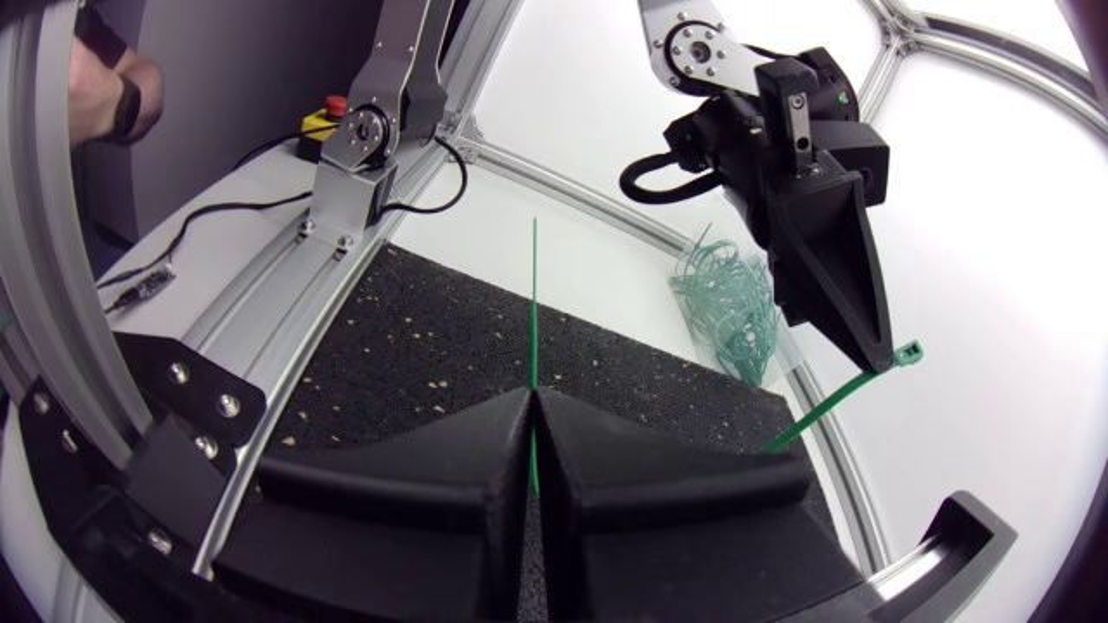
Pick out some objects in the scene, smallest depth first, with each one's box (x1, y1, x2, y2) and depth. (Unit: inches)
- black speckled rubber mat: [270, 246, 793, 620]; 11.8 in
- red emergency stop button: [325, 95, 346, 121]; 16.8 in

